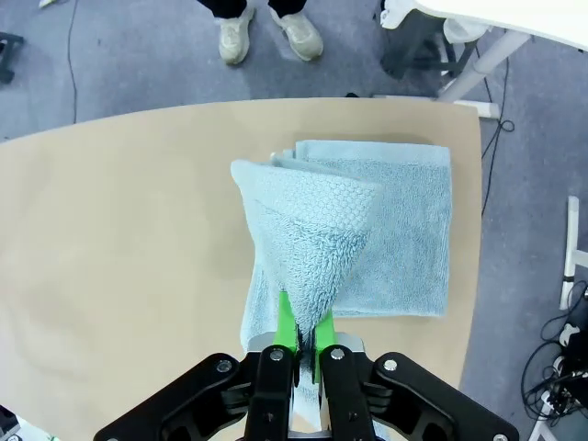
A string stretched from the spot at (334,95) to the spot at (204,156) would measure 96.0 cm.
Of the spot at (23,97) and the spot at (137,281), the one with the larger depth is the spot at (23,97).
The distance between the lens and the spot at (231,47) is 115.4 cm.
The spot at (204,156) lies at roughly 37.0 cm from the camera.
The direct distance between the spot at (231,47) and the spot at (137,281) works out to 108.7 cm.
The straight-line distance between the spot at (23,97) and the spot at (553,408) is 337.2 cm.
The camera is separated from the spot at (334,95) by 119.2 cm.
